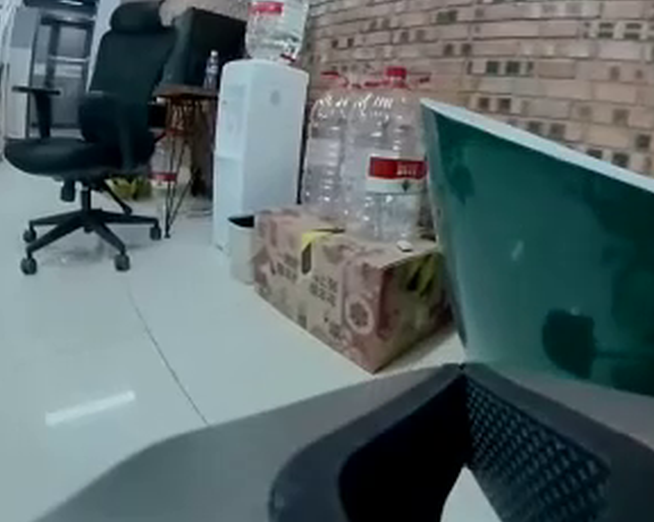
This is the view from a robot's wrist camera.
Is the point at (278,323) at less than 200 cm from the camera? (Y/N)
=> Y
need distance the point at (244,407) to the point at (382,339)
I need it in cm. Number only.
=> 36.0
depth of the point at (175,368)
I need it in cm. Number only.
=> 91.0
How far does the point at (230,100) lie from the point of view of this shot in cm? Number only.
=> 139.7
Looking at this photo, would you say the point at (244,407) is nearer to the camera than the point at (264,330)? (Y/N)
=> Y
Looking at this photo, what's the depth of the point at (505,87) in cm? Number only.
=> 81.7
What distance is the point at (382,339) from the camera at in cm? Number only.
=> 88.2
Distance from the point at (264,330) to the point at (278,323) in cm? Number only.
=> 5.4
